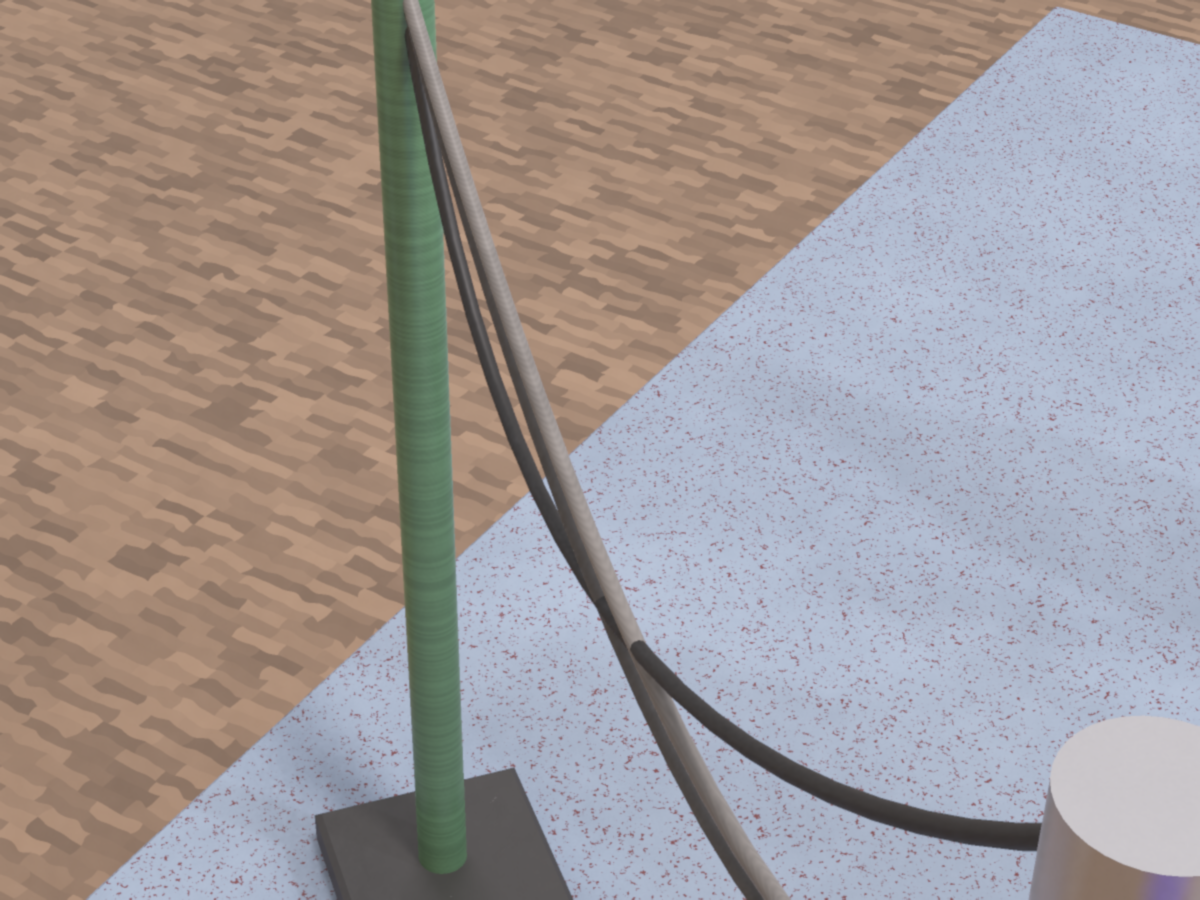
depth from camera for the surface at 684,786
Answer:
Roughly 44 cm
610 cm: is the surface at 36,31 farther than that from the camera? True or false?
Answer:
False
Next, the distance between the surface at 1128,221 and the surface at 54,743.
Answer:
Roughly 133 cm
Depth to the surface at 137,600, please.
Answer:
Roughly 226 cm
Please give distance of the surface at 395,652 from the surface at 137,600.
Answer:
Roughly 149 cm
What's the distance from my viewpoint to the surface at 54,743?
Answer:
Roughly 210 cm
